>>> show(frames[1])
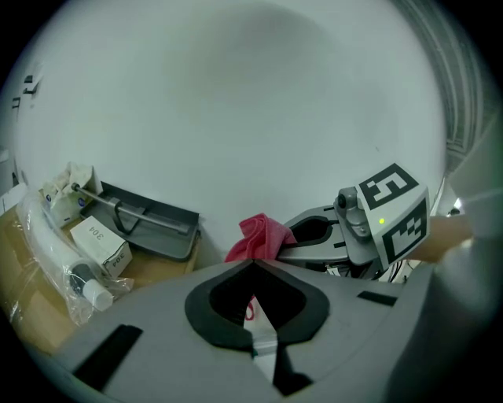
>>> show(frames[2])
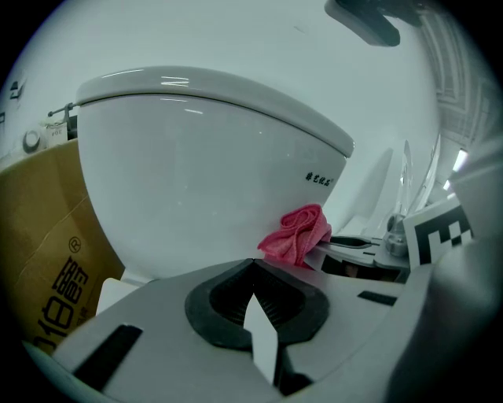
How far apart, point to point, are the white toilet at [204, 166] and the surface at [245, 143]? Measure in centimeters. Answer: 4
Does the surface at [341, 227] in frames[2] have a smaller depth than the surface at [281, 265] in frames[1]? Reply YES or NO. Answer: NO
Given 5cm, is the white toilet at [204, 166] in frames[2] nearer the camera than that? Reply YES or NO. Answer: NO
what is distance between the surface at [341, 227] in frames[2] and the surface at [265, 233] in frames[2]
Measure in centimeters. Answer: 63
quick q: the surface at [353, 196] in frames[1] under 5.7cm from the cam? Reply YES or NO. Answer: NO
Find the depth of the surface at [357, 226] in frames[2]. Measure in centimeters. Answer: 53
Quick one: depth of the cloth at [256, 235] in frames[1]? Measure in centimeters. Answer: 13
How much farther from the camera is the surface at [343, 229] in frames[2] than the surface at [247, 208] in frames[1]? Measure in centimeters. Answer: 30
